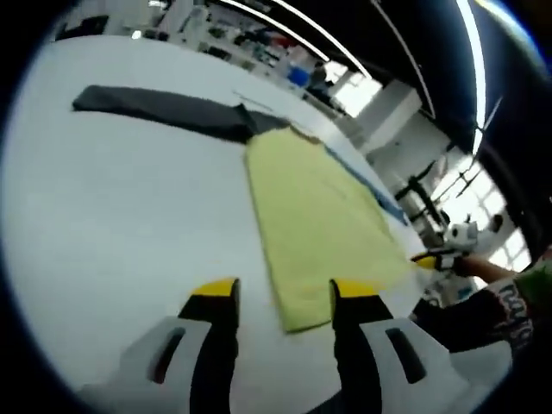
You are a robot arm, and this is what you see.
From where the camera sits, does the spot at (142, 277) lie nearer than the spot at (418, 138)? yes
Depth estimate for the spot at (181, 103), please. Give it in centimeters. roughly 23.0cm
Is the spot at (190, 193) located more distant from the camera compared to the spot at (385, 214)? no
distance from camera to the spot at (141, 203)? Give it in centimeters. roughly 11.3cm
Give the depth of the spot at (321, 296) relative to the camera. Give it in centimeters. roughly 15.6cm
